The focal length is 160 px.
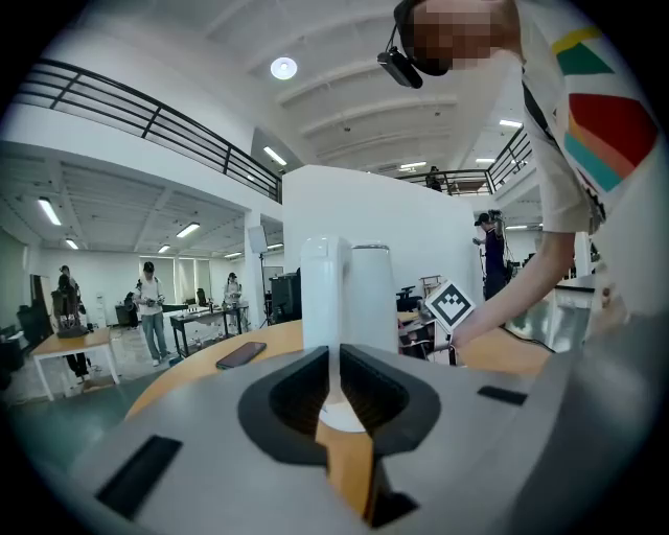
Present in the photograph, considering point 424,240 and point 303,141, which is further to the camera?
point 303,141

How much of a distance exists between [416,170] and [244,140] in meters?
7.157

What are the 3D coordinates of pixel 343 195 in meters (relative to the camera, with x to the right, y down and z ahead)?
(0.195, -1.481, 3.079)

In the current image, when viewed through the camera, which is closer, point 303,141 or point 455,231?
point 455,231

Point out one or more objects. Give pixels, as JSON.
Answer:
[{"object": "handle", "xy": [323, 293]}, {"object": "dark phone", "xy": [239, 354]}]

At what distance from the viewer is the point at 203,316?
5.957 ft

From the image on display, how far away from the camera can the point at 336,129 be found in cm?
448.9

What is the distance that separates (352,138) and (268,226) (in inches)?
182.97

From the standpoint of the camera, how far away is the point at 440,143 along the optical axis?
4.701 metres

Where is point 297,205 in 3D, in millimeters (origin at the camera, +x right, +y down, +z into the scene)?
(-835, -1426, 3414)

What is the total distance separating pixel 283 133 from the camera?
12.282ft

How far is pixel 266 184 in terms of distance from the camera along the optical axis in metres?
3.268

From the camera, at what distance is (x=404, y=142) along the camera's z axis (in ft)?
16.438

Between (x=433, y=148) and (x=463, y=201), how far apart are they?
4973mm

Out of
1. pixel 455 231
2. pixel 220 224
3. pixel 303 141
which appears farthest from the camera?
pixel 303 141

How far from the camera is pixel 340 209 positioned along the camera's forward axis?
310.2 centimetres

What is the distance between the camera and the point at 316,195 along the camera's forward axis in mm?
3265

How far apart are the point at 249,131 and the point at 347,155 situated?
4.295m
